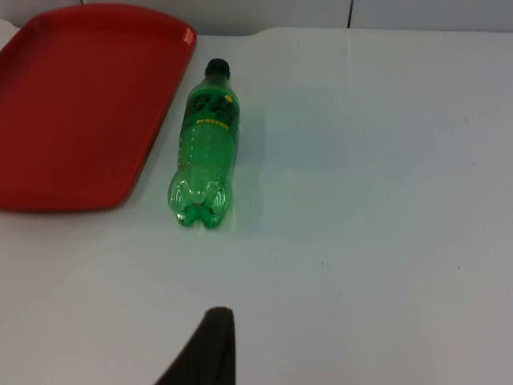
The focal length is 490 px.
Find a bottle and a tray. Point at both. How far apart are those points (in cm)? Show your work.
Bottle: at (200, 188), depth ≈ 46.2 cm
Tray: at (91, 72), depth ≈ 65.6 cm
Offset in the image plane ≈ 23.2 cm
Depth offset = 65.6 − 46.2 = 19.4 cm
Straight-line distance = √(offset in the image plane² + depth offset²) = √(23.2² + 19.4²) = 30.2 cm
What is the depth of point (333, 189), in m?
0.522
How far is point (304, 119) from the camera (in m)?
0.596
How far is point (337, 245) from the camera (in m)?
0.474
